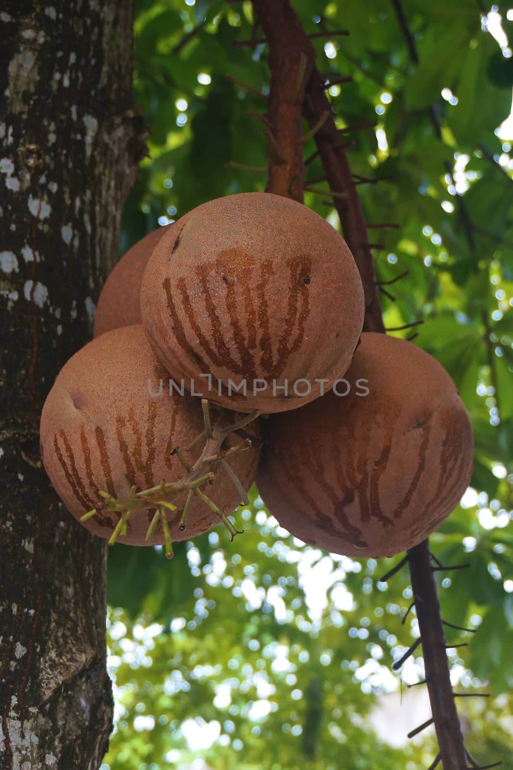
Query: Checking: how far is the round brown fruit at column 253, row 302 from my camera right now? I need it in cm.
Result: About 84.0 centimeters.
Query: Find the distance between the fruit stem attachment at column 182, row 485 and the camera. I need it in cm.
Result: About 82.7 centimeters.
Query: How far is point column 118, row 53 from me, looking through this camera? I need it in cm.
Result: About 125.9 centimeters.
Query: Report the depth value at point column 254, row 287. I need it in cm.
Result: About 84.0 centimeters.
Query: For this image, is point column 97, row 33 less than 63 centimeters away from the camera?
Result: No.
